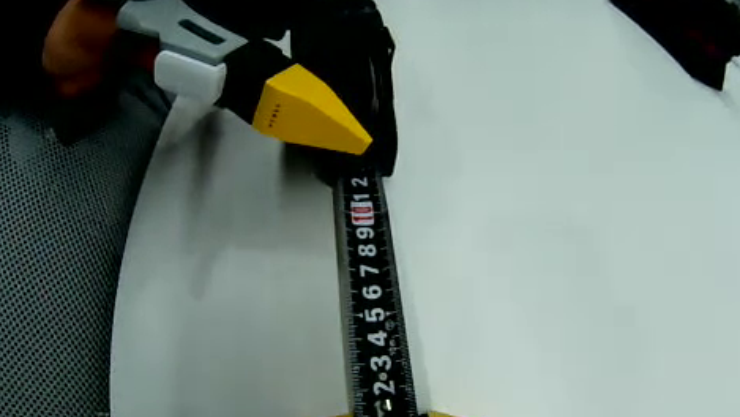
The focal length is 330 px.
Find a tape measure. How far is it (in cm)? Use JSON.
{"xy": [384, 408], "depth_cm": 10.4}
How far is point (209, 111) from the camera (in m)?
0.23
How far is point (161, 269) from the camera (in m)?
0.16
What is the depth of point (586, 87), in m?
0.21
